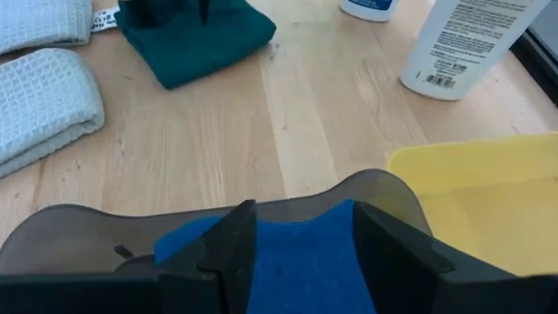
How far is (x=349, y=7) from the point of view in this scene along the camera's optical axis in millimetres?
362

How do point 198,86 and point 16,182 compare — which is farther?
point 198,86

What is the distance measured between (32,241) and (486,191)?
13.54 inches

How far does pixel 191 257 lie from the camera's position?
0.063 meters

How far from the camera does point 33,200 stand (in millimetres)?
220

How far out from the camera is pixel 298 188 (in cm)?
24.3

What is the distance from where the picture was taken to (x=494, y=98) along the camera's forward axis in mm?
315

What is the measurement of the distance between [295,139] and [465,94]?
7.18 inches

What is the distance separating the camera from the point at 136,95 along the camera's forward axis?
0.918 feet

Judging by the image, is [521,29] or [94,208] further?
[521,29]

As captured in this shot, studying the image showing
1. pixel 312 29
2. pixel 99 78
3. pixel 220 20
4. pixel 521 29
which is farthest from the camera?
pixel 312 29

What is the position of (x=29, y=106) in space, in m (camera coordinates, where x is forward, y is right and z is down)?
(0.237, -0.202, -0.041)

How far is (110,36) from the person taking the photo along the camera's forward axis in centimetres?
31.9

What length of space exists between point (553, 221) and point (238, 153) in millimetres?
267

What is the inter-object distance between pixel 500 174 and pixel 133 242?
0.286 meters

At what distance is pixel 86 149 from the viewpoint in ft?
0.806

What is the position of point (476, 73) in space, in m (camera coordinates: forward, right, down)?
(0.276, 0.182, -0.077)
